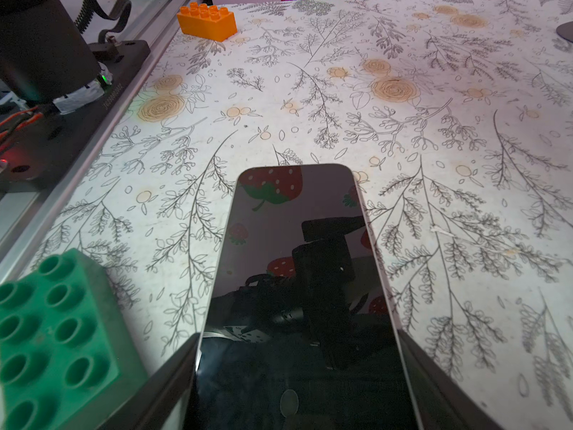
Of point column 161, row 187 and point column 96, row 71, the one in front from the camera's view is point column 161, row 187.
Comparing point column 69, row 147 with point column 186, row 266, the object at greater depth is point column 69, row 147.
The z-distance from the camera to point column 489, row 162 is 149 mm.
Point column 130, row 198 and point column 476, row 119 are 249 mm apart.
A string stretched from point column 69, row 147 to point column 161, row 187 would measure 77 mm.
